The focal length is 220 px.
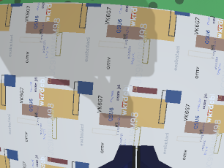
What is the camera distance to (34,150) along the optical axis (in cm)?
20.3

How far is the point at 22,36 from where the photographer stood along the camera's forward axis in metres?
0.193

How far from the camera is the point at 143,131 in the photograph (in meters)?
0.189

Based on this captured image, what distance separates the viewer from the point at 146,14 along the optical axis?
179 mm

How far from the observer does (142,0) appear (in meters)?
0.178

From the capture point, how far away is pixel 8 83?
0.653 ft

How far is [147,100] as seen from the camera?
7.33 inches

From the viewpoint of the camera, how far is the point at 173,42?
179 mm

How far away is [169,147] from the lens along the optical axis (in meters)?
0.188
